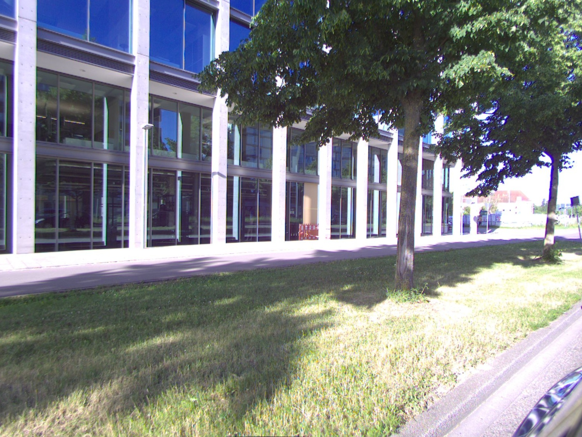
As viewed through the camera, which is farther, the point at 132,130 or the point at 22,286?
the point at 132,130

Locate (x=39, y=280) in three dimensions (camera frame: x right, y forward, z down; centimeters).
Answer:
(-532, 730, 127)

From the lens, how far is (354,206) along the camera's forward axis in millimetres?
29115

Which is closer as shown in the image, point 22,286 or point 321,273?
point 22,286

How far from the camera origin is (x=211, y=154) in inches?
641

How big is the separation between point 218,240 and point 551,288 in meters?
12.1

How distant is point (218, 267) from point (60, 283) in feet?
12.6

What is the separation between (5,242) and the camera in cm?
1225

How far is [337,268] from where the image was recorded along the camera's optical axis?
990cm

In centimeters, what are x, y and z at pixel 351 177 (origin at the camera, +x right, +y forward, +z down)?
(428, 2617, -279)

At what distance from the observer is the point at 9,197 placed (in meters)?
12.3

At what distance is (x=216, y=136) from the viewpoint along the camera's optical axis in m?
16.2

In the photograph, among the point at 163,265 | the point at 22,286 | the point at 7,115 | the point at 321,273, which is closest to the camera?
the point at 22,286

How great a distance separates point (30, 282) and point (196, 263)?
4.18 metres

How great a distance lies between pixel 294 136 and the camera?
8837 millimetres

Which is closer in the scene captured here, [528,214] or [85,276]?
[85,276]

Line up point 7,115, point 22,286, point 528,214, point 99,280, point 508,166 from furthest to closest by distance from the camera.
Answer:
point 528,214 > point 508,166 > point 7,115 > point 99,280 > point 22,286

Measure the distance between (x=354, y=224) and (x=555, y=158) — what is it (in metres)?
16.3

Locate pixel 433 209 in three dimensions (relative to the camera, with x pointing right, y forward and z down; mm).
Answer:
(13464, 35228, -805)

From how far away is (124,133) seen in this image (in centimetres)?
1510

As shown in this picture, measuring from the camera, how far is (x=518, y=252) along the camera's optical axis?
15.6 meters

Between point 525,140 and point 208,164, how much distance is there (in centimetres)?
1304

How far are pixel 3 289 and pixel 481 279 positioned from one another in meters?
9.95
